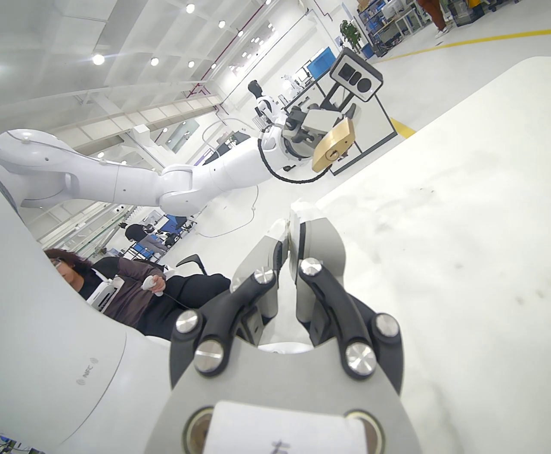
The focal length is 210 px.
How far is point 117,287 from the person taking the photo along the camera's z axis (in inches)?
41.30

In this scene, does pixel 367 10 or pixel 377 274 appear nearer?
pixel 377 274

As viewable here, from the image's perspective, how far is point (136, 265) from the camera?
3.823ft

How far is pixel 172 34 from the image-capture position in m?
3.805

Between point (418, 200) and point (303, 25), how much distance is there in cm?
655.4

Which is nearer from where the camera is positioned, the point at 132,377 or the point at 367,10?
the point at 132,377

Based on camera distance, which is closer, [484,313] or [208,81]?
[484,313]

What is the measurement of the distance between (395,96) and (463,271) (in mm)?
3495

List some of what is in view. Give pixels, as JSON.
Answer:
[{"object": "keyhole", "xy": [332, 153]}]

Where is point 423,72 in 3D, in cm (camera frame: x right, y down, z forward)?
(201.4, -203.3, 275.9)

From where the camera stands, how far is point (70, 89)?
119.12 inches

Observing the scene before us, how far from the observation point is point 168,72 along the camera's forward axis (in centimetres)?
462.1

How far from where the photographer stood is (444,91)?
2.028 meters

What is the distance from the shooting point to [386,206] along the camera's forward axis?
0.388 meters

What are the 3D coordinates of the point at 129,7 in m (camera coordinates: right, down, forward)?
(-2.302, -3.167, 2.701)

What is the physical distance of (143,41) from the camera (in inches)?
136.00

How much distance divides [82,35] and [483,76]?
4.931m

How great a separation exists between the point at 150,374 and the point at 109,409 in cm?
7.4
